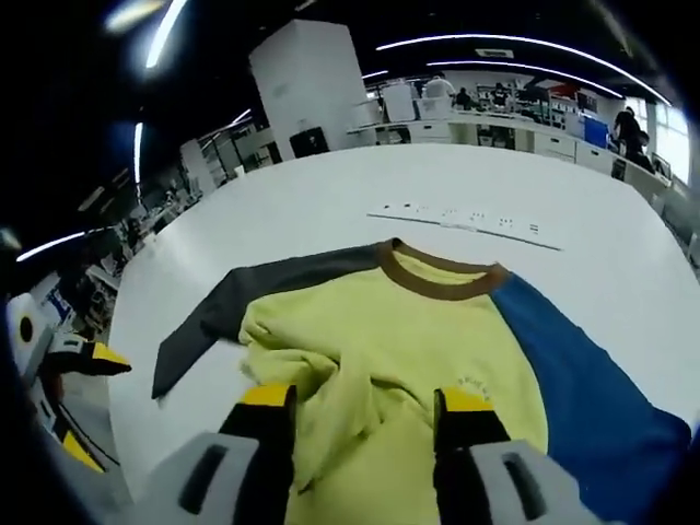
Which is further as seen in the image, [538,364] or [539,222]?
[539,222]

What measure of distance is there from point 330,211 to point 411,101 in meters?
2.024

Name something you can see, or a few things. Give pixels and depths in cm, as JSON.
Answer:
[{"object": "pale printed strip", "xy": [470, 221], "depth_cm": 29.2}]

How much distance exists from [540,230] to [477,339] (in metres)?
0.214

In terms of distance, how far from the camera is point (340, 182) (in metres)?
0.549

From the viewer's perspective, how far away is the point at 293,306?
23.6 centimetres

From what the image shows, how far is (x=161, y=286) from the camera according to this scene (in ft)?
1.343

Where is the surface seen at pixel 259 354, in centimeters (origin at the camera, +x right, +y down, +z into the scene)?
(-9.0, 6.6, 18.5)

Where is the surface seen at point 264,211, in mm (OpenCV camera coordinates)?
(-247, -179, 536)

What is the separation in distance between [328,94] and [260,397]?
291.2cm

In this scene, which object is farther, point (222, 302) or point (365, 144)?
point (365, 144)

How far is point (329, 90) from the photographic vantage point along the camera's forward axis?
1.968 m

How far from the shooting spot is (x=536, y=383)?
11.9 centimetres

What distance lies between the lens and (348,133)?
222.9 cm

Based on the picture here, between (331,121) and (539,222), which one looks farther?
(331,121)

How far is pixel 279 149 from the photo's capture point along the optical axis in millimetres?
2540

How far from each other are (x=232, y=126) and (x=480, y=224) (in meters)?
6.384

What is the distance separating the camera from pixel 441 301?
0.198m
